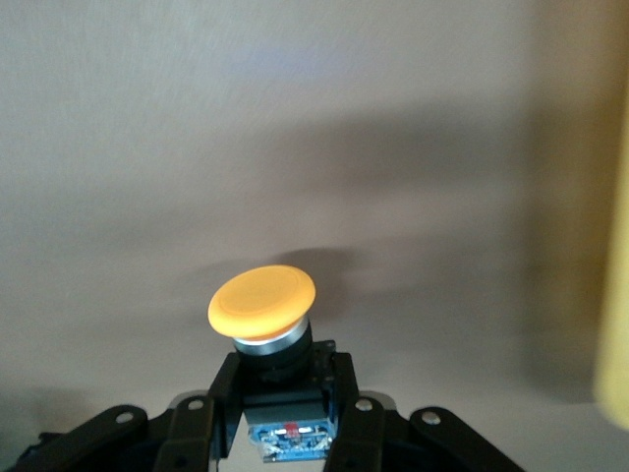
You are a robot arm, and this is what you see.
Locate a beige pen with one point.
No beige pen in view, so I can't say.

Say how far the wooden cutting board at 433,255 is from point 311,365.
There isn't a wooden cutting board in this view.

